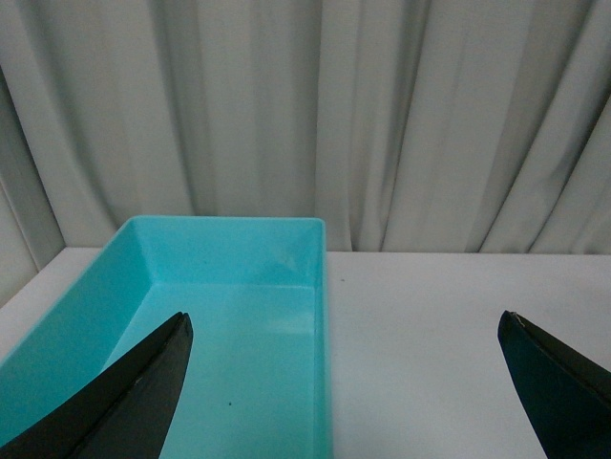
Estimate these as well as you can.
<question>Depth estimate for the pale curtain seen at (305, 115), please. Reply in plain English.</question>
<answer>From the viewpoint of this photo, the pale curtain seen at (305, 115) is 46.2 cm away.</answer>
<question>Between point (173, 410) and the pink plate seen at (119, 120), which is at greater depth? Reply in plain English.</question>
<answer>I don't see any pink plate in this image.</answer>
